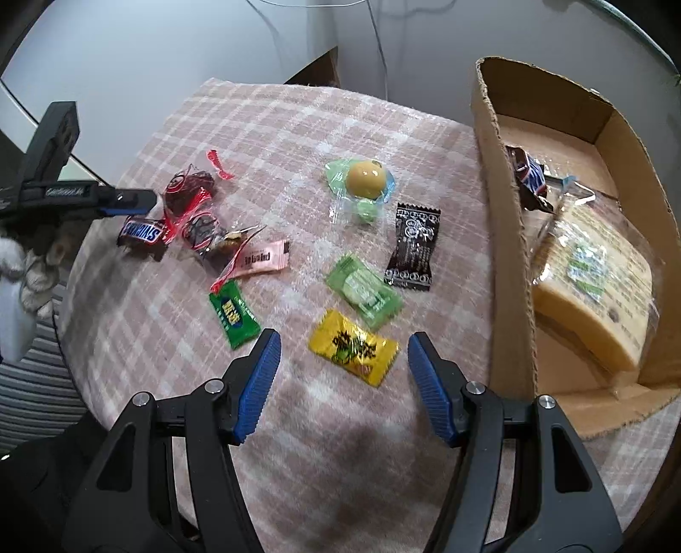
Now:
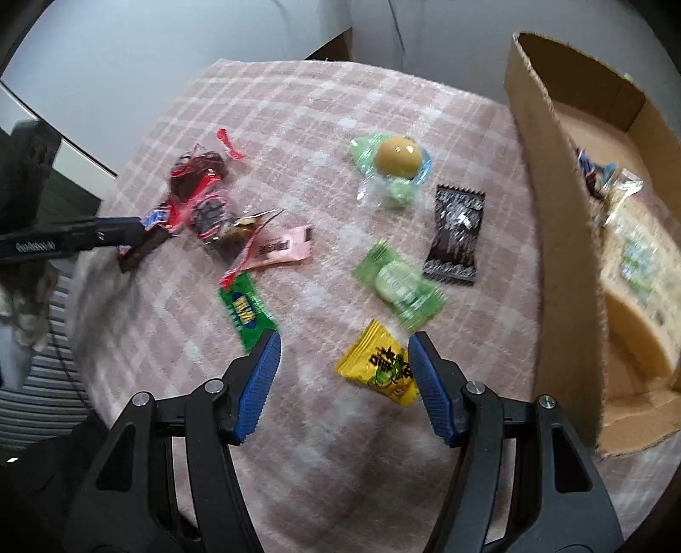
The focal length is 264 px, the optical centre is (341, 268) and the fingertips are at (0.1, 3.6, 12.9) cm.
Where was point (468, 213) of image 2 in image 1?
[424, 228]
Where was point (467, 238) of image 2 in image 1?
[422, 249]
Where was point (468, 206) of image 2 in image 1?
[425, 221]
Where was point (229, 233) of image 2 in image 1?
[219, 246]
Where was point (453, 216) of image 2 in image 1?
[411, 230]
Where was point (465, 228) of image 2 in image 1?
[421, 241]
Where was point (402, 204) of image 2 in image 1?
[367, 221]
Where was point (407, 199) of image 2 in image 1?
[371, 216]
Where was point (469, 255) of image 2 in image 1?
[424, 264]
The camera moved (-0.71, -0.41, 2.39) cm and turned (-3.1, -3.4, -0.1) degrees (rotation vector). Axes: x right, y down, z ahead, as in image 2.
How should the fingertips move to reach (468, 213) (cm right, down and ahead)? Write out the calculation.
Match in image 1: (424, 228)
Lens distortion: too large to triangulate
Depth ≈ 12.4 cm
Right of the camera ≈ 6.6 cm
Down from the camera ≈ -2.9 cm
From the fingertips = (right, down, depth) - fingertips = (6.6, -2.9, 12.4) - (0.1, 3.6, 12.9) = (6.5, -6.5, -0.5) cm
Between the fingers? no
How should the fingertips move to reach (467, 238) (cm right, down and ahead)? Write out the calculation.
Match in image 1: (422, 249)
Lens distortion: too large to triangulate
Depth ≈ 12.2 cm
Right of the camera ≈ 6.4 cm
Down from the camera ≈ -1.6 cm
From the fingertips = (right, down, depth) - fingertips = (6.4, -1.6, 12.2) - (0.1, 3.6, 12.9) = (6.3, -5.2, -0.7) cm
Between the fingers? no
